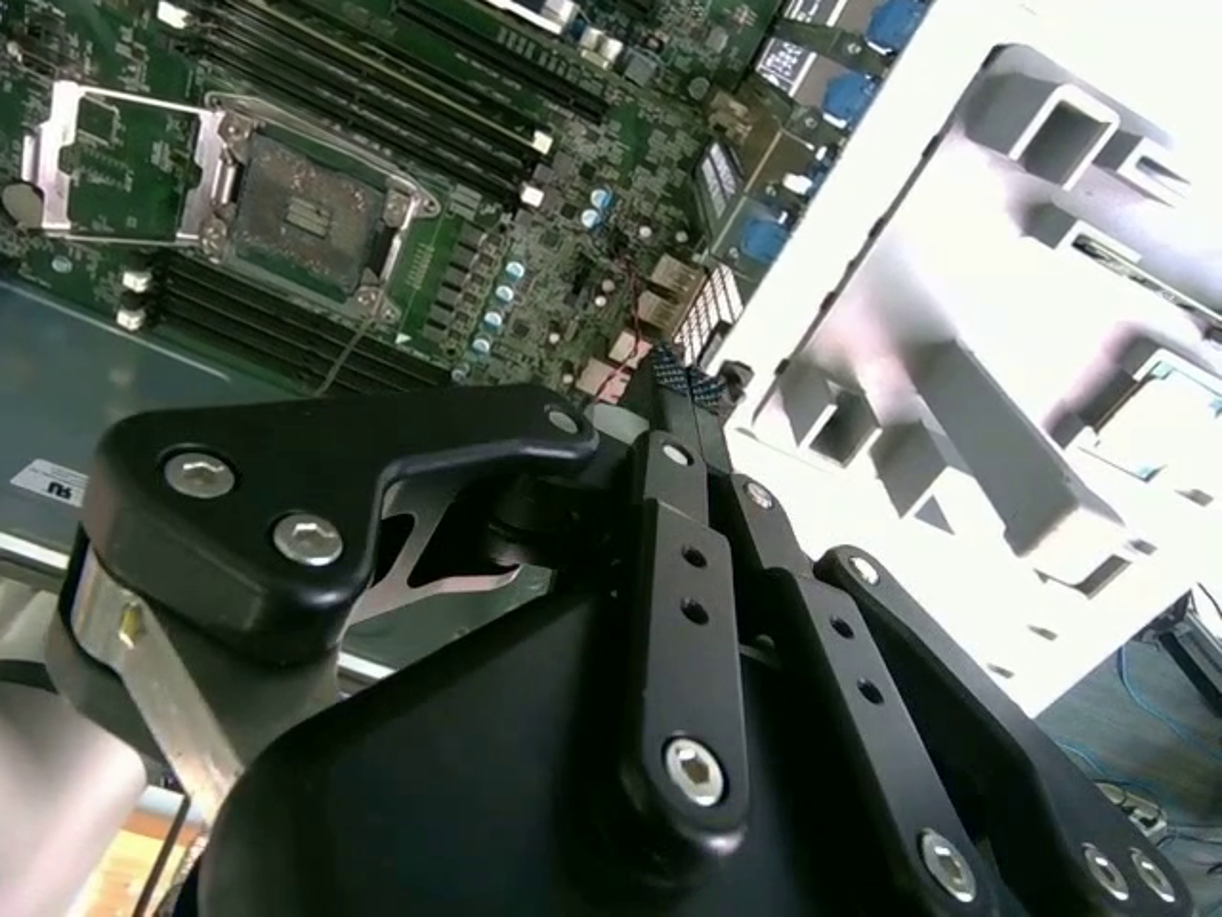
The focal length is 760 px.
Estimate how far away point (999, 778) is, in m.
0.088
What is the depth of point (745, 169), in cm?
22.8
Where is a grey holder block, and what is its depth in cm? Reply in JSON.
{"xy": [1045, 125], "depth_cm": 30.2}
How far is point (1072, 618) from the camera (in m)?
0.471
